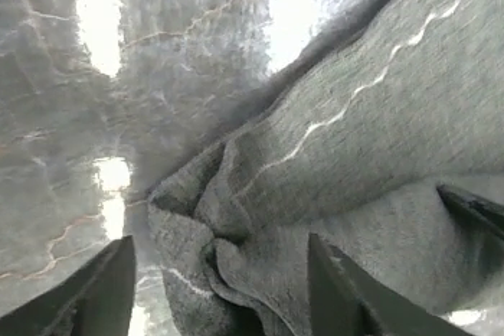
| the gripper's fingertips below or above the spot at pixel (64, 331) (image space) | Above |
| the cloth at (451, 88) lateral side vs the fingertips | Right |
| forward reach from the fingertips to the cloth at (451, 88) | 9.5 cm |
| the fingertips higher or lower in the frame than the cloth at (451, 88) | Lower |
